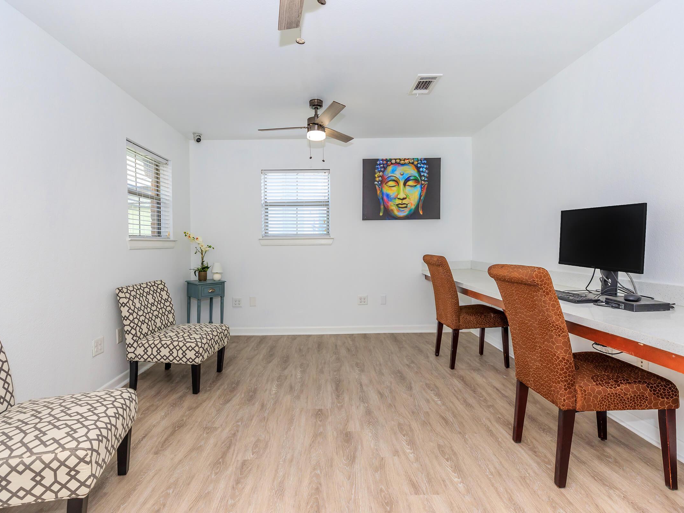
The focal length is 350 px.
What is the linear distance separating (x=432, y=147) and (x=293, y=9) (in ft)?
10.1

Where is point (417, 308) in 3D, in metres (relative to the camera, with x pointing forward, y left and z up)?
(4.31, -0.91, -0.63)

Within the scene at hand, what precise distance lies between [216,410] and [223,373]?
27.9 inches

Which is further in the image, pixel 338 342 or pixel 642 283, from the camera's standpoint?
pixel 338 342

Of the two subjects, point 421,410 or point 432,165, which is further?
point 432,165

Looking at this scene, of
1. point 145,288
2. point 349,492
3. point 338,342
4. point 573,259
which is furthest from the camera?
point 338,342

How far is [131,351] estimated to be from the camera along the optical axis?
255cm

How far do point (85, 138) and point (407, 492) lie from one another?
9.42ft

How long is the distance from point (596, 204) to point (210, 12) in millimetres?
2595

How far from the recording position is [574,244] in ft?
7.35

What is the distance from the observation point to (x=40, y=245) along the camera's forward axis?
6.62 ft

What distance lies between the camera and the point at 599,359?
5.90ft

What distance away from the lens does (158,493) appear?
1567 millimetres

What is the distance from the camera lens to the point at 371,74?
2582 millimetres

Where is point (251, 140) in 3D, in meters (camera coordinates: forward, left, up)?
(4.21, 1.08, 1.38)

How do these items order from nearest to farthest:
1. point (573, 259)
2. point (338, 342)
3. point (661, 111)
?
point (661, 111) → point (573, 259) → point (338, 342)

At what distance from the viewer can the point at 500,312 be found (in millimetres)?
3162

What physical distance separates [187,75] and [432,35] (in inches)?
67.7

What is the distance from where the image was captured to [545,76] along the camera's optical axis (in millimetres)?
2670

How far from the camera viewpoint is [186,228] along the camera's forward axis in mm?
4079

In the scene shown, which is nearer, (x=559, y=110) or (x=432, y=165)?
(x=559, y=110)

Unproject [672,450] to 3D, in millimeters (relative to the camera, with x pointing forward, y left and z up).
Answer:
(1531, -1433, -842)

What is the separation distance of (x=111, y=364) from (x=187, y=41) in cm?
234
